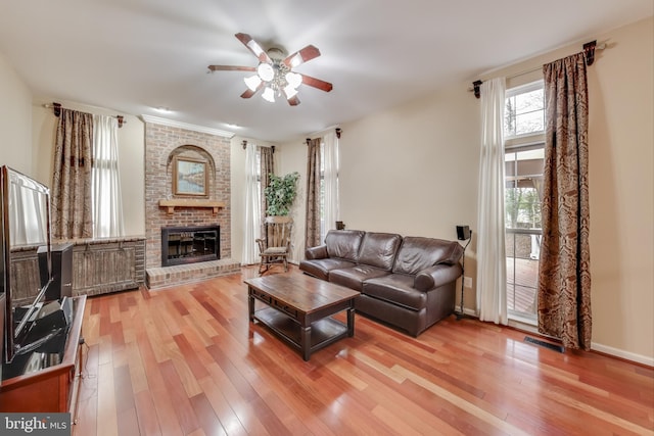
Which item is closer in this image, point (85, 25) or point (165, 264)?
point (85, 25)

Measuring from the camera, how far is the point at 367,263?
377 cm

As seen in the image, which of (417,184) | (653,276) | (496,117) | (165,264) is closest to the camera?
(653,276)

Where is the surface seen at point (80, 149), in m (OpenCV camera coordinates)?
(-3.69, -1.02, 3.82)

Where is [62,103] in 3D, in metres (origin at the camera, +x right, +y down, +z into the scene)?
(-3.83, -1.66, 3.70)

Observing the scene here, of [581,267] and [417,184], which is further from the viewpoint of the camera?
[417,184]

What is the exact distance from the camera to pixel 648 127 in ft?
6.90

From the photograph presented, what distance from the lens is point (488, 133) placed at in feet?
9.40

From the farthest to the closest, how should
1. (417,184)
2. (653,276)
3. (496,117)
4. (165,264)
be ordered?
(165,264) > (417,184) > (496,117) > (653,276)

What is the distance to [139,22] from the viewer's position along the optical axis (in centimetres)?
214

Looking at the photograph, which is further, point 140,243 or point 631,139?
point 140,243

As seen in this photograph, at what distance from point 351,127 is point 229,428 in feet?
14.0

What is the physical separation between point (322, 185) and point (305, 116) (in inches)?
53.4

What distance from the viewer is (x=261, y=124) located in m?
4.69

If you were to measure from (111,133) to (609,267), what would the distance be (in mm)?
6470

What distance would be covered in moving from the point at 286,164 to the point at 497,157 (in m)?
4.32

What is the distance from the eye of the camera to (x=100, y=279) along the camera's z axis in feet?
12.0

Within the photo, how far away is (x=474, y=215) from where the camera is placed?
3064mm

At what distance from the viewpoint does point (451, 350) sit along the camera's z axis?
2.35m

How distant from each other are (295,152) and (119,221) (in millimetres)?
3479

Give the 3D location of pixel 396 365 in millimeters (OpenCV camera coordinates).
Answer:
(584, 1229, 2135)

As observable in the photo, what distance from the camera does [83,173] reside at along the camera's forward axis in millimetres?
3852

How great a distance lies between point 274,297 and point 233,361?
61 centimetres
